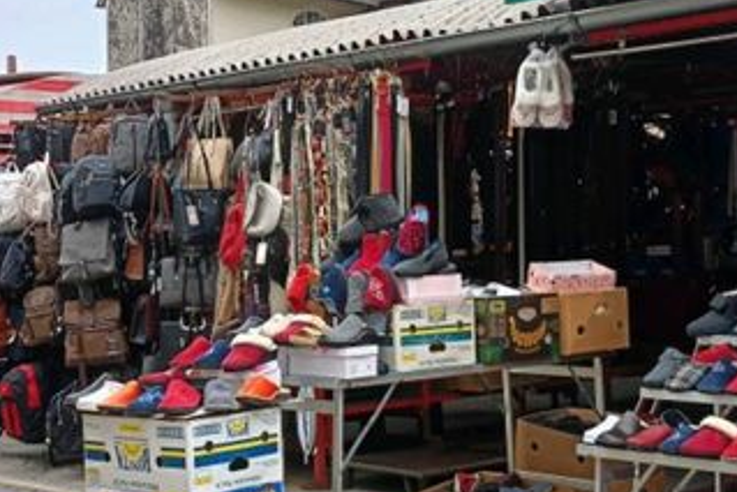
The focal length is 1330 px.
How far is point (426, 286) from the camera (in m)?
6.508
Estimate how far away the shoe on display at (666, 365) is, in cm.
576.2
